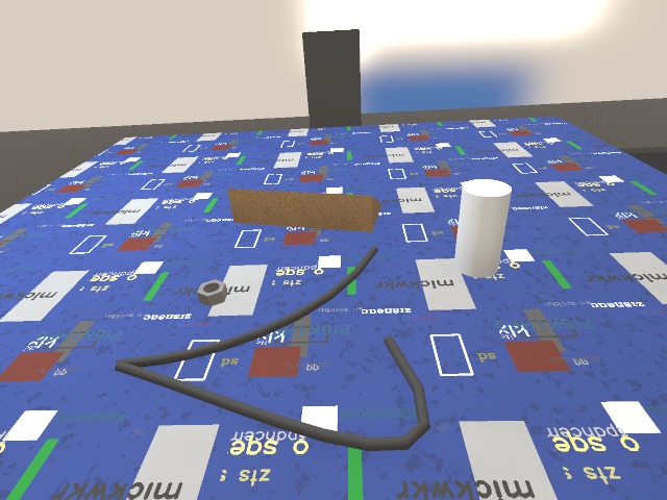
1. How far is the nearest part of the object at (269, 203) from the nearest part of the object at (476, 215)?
Around 8.7 centimetres
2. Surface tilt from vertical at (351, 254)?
Around 90 degrees
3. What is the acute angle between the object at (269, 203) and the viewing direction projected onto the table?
Around 74 degrees
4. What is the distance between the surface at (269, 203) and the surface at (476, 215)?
Around 20.4 centimetres
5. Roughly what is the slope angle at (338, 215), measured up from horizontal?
Around 90 degrees
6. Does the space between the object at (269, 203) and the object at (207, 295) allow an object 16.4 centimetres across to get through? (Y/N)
N
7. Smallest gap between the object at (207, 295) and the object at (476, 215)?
Around 18.5 centimetres
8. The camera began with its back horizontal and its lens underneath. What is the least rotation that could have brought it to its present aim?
Around 60 degrees
